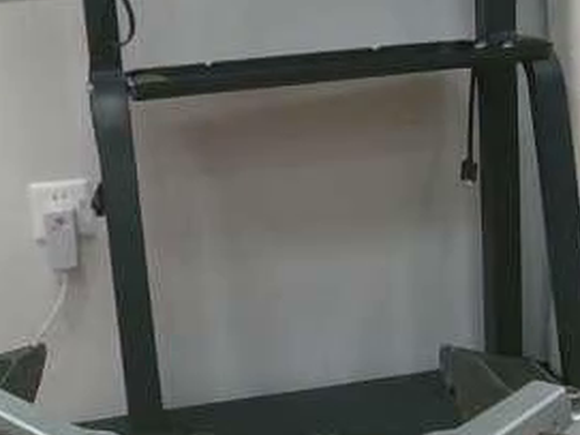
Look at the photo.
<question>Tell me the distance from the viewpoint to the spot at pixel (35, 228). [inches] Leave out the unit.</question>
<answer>47</answer>
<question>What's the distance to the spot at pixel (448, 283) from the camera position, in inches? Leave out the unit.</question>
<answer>53</answer>
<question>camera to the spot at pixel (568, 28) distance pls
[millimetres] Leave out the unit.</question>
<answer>1143</answer>
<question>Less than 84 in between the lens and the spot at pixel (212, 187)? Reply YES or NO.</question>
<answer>YES</answer>
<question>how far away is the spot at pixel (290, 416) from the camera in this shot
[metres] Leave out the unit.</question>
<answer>1.20</answer>
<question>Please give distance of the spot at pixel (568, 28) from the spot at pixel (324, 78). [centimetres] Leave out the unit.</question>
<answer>41</answer>
